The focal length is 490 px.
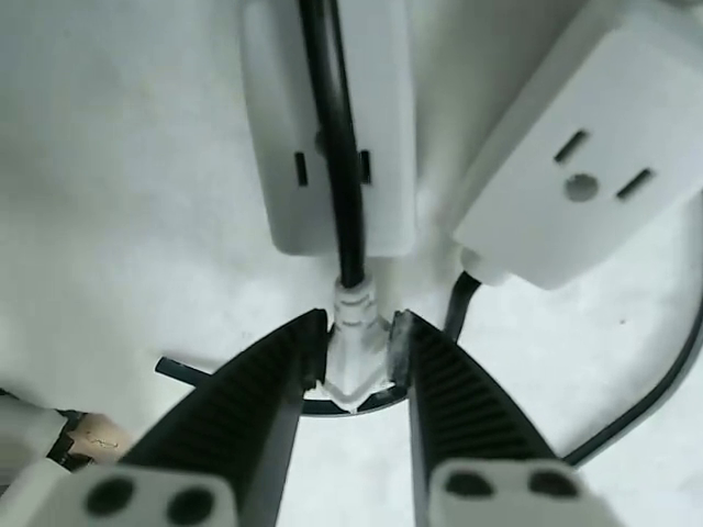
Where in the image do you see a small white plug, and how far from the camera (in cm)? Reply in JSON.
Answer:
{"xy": [354, 354], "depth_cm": 11.9}

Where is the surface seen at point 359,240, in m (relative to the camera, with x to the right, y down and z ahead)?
(0.000, -0.005, 0.099)

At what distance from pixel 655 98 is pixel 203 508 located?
88 millimetres

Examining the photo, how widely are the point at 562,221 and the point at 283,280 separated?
74 millimetres

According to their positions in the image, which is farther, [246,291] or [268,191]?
[246,291]

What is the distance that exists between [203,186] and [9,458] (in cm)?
12.4

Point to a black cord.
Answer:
(332, 132)

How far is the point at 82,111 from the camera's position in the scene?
0.118 metres

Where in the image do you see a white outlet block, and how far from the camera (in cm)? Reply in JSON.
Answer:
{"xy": [385, 122], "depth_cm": 8.8}

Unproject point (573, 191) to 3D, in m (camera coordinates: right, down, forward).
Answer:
(0.038, -0.013, 0.089)

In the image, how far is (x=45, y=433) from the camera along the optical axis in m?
0.174

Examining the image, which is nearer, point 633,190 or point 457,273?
point 633,190

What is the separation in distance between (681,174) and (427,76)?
0.164 feet

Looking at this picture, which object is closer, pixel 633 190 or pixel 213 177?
pixel 633 190

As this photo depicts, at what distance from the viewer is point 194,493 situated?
0.236 ft

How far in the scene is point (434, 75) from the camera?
0.102m

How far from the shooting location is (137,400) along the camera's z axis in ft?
0.564

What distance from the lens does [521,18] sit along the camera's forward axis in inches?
3.70

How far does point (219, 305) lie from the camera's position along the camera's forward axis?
0.473 feet

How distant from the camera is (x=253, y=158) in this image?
118 mm
